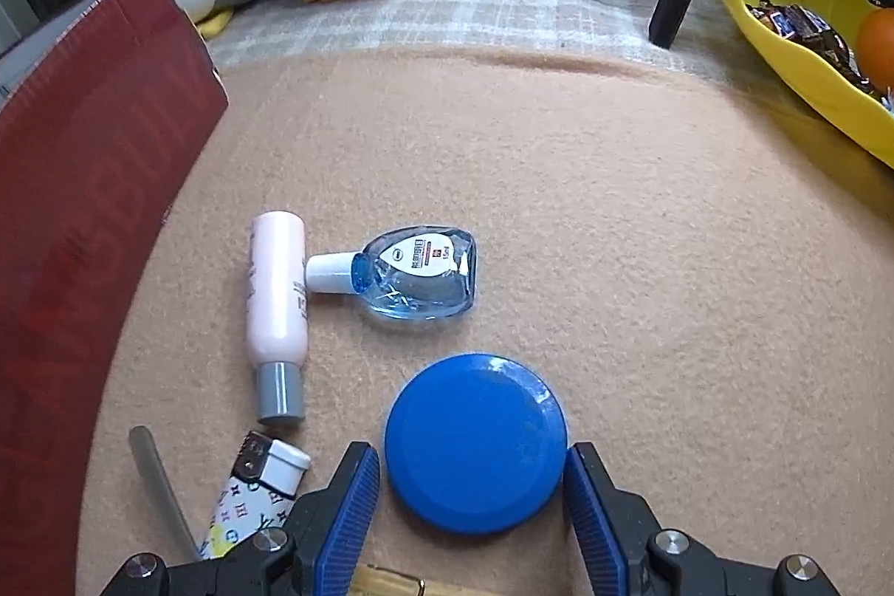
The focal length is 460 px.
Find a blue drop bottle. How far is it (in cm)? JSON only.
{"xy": [415, 271], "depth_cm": 13.7}
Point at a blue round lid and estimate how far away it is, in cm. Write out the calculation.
Location: (477, 427)
Endpoints: (384, 443), (566, 443)
Size in the image = 566 - 384 = 182 px
Real size ≈ 5.0 cm
Depth = focal length × real size / size in the image = 460 × 5.0 / 182 = 12.6 cm
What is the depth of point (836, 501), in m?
0.116
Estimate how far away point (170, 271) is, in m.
0.165
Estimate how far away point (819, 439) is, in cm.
12.5
